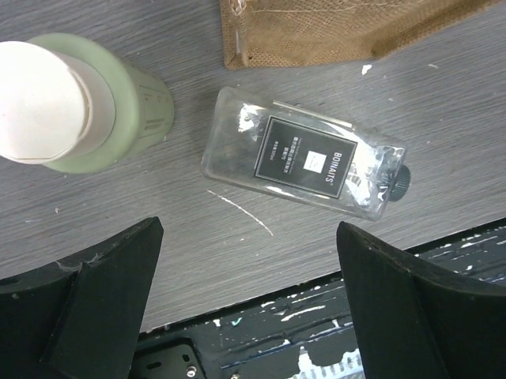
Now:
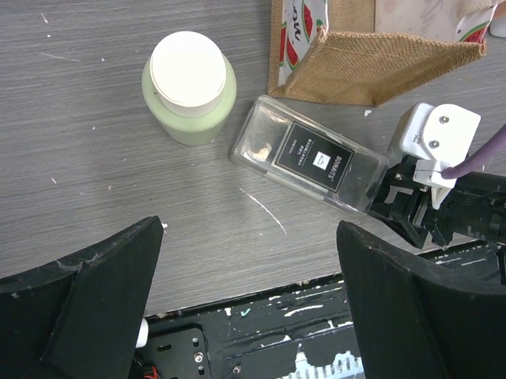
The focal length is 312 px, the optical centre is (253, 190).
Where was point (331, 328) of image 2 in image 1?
[336, 327]
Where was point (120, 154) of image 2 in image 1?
[58, 170]
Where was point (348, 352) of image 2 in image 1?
[357, 350]
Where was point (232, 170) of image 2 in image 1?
[196, 171]
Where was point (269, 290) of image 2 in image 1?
[261, 297]
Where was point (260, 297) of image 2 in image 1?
[251, 305]
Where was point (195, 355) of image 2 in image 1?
[187, 370]
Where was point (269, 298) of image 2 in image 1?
[262, 305]
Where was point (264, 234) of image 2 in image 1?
[246, 239]
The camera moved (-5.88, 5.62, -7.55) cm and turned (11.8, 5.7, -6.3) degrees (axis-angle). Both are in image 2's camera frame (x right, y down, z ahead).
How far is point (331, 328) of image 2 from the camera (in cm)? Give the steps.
Same point in image 1: (336, 327)
Lens distortion: small
With the camera's turn undone = (336, 327) rotated by (-11.8, -5.7, 6.3) degrees = (291, 416)
Disparity in y = 416 - 328 = 88 px
Pixels from centre = 416 - 190 = 226 px
Depth = (focal length * move down - pixels from centre * move ahead) / disparity = (312 * 5.62 - 226 * (-7.55)) / 88 = (1753.44 - (-1706.3)) / 88 = 3459.74 / 88 = 39.3 cm
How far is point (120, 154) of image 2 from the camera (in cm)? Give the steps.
Same point in image 1: (58, 170)
Lens distortion: small
With the camera's turn undone = (58, 170) rotated by (-11.8, -5.7, 6.3) degrees = (12, 211)
Disparity in x = 12 - 120 = -108 px
Pixels from centre = 12 - 253 = -241 px
Depth = (focal length * move right - pixels from centre * move ahead) / disparity = (312 * (-5.88) - (-241) * (-7.55)) / (-108) = (-1834.56 - 1819.55) / (-108) = -3654.11 / (-108) = 33.8 cm
